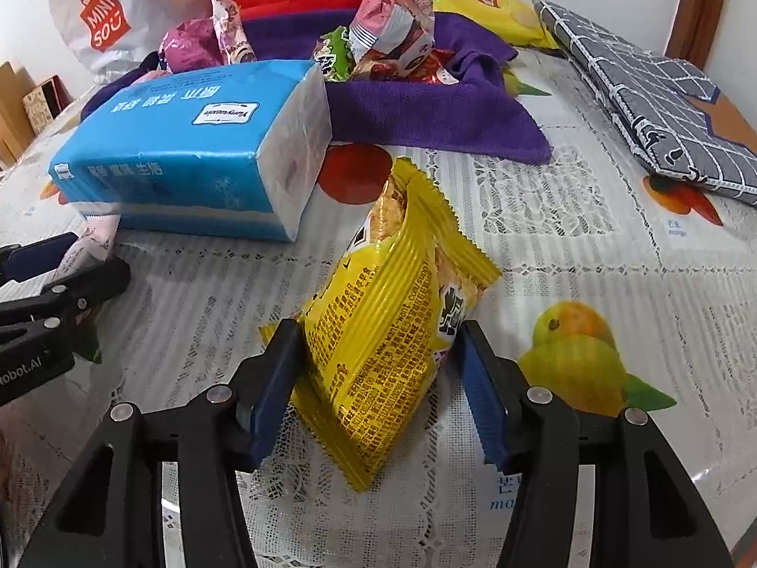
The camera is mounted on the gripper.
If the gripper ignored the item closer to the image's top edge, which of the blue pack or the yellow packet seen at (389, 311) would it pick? The yellow packet
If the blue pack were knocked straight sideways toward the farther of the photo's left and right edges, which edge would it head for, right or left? Right
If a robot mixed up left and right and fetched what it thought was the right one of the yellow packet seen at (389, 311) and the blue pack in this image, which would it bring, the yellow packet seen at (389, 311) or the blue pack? The blue pack
